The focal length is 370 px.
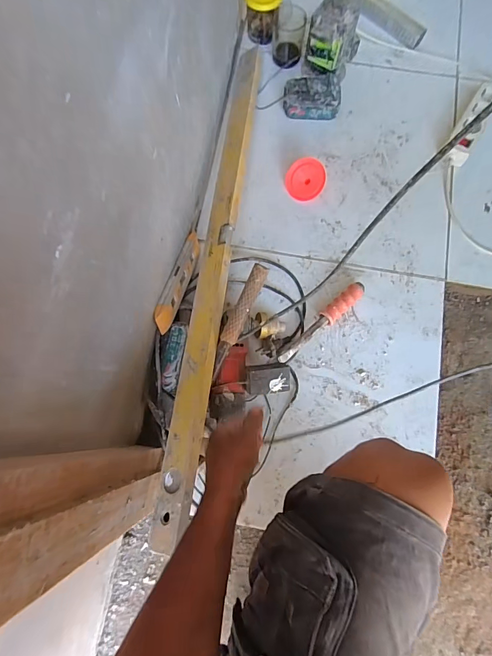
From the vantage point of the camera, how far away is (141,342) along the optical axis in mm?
546

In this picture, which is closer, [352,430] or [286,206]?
[352,430]

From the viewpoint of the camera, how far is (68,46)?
11.21 inches

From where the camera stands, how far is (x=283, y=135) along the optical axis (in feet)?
2.670

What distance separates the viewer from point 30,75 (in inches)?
9.89

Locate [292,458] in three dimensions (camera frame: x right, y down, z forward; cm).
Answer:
(8.1, 22.6, 62.5)

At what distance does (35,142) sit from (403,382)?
630 millimetres

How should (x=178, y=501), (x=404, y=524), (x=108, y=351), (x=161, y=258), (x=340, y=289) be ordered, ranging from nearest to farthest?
(x=404, y=524), (x=108, y=351), (x=178, y=501), (x=161, y=258), (x=340, y=289)

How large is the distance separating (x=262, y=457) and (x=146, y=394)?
0.222m

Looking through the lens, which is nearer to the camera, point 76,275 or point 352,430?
point 76,275

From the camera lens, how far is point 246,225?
749 millimetres

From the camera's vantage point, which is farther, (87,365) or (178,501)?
(178,501)

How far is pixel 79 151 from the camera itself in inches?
12.61

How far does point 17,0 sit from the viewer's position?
23.3 centimetres

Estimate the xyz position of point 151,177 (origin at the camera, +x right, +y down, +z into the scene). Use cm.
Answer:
(-12.2, -19.3, 48.3)

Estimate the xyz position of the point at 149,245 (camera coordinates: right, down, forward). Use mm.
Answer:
(-135, -114, 518)

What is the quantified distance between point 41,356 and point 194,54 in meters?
0.526

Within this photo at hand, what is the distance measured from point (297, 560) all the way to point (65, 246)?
0.344 m

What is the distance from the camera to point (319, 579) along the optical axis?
1.011 feet

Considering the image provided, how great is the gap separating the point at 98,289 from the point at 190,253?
1.028 feet

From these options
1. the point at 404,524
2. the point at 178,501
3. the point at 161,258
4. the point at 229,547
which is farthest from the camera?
the point at 161,258

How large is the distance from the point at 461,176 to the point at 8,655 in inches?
41.16

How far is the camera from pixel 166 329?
601 millimetres
